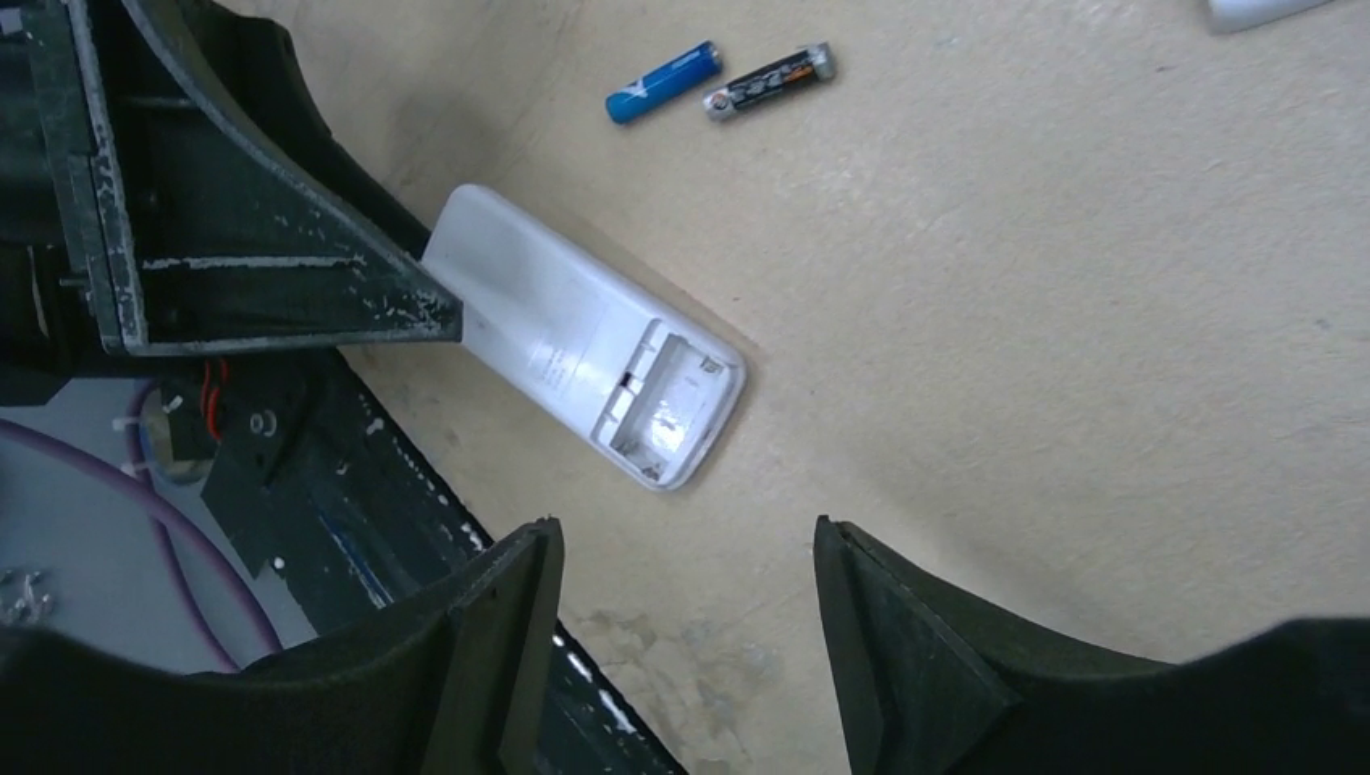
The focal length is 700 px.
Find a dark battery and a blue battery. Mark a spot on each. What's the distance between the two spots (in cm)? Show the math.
Dark battery: pixel (806, 68), depth: about 20.8 cm
Blue battery: pixel (697, 65), depth: about 22.6 cm
Offset in the image plane: about 3.4 cm
Depth offset = 22.6 - 20.8 = 1.8 cm
Total distance = sqrt(offset in the image plane^2 + depth offset^2) = sqrt(3.4^2 + 1.8^2) = 3.8 cm
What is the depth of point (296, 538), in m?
0.34
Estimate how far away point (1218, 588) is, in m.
0.17
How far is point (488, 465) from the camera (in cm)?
28.9
